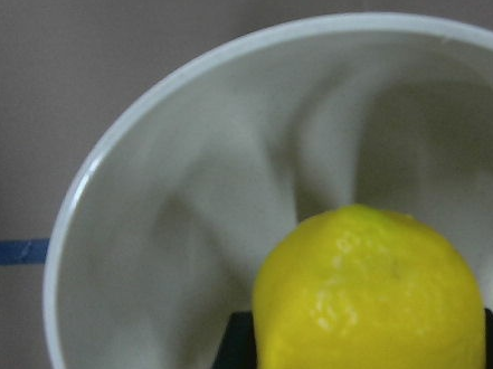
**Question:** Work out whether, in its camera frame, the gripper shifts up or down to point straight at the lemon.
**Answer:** I'd say up.

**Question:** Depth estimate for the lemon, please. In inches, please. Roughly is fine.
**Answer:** 5 inches, roughly.

